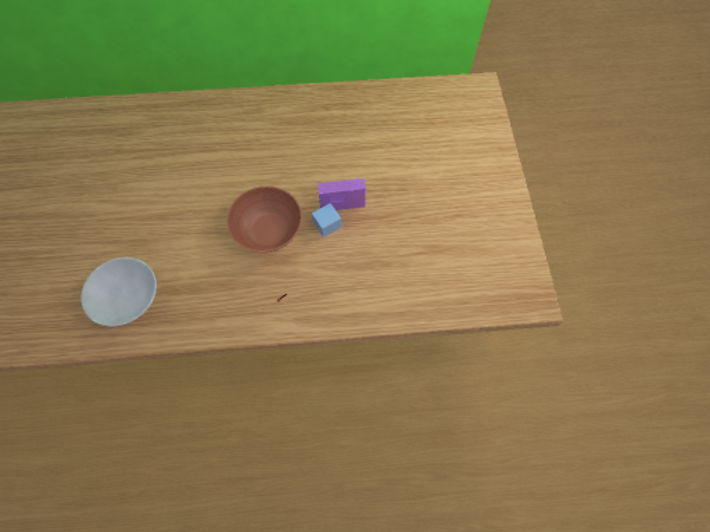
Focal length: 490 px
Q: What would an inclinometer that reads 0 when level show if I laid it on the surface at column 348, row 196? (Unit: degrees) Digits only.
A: 87
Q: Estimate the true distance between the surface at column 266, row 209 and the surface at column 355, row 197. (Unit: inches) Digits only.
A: 7.1
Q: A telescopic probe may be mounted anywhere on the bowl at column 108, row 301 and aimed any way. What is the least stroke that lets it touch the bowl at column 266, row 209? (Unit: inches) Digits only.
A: 6.0
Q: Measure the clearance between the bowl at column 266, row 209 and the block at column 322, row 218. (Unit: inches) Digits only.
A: 0.8
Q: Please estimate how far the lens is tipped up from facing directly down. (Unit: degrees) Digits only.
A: 24
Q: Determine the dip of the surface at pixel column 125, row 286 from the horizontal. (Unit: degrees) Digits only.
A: 1
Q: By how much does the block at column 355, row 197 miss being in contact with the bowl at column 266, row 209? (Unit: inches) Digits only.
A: 1.6
